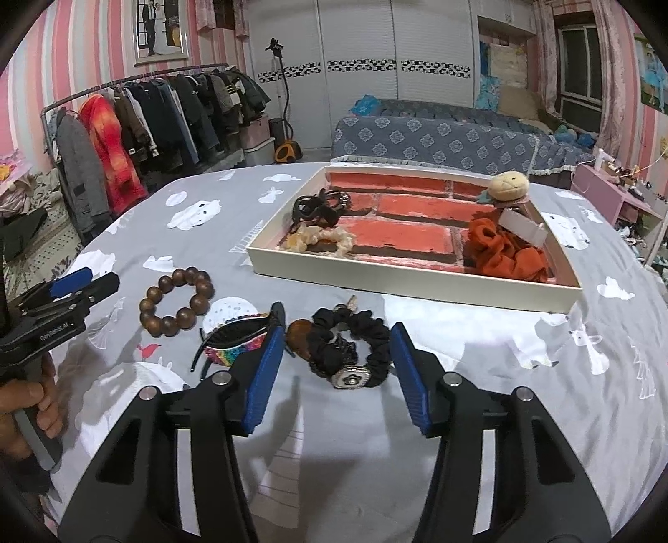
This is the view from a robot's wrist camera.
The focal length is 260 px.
- Measure the straight-line distance from the bedspread at (x=479, y=355) to the tray at (x=409, y=274). [inches] A rough figure will do.
= 3
- Give me the direct distance from the spot at (x=352, y=471) to the spot at (x=449, y=182). [inches] A rough figure will do.
= 15
- What depth would a depth sensor at the camera report for the bedspread at (x=479, y=355), in inches? A rough figure will do.
= 6
- From where this photo was taken, how far away is the tray at (x=409, y=274), in inches? A rough figure will do.
= 8
- Find the distance between the spot at (x=274, y=270) and the camera. [inches] A rough figure will do.
= 10
- The spot at (x=449, y=182) or the spot at (x=352, y=471): which one is farther away from the camera?
= spot at (x=449, y=182)
